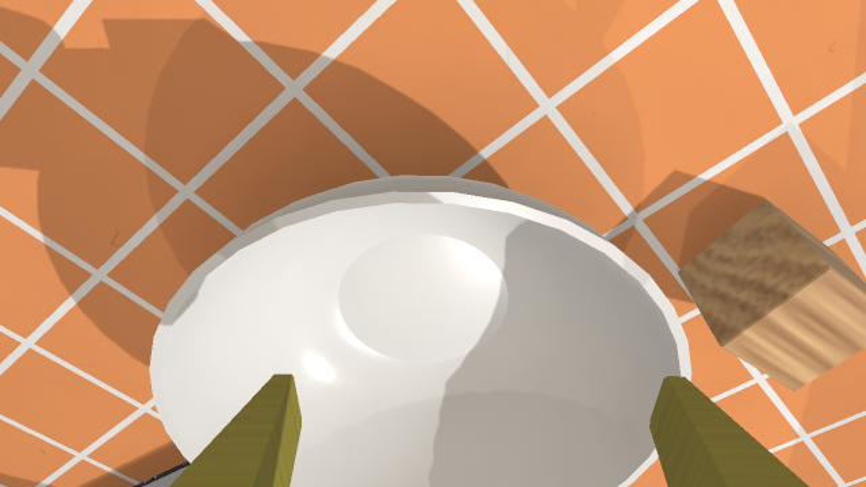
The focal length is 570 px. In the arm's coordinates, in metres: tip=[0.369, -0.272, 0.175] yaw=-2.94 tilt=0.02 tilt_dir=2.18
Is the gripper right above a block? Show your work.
Block: pixel (778, 298)
Spot straight below the gripper: (461, 219)
Offset right in the image ≈ 0.095 m
Offset up in the image ≈ -0.008 m
Image right, in the arm's axes = (cos(yaw), sin(yaw)) = (cos(-2.94), sin(-2.94)) = (-0.980, -0.200)
Image up, in the arm's axes = (-sin(yaw), cos(yaw)) = (0.200, -0.980)
Move = offset right * image right + offset up * image up = 0.095 * (-0.980, -0.200) + (-0.008) * (0.200, -0.980) = (-0.095, -0.011) m
New position = tip + move = (0.369, -0.272) + (-0.095, -0.011) = (0.274, -0.283) m
Length of the move = sqrt((-0.095)^2 + (-0.011)^2) = 0.096 m
Lined up (within 0.02 m)? 0.096 >= 0.02, so no
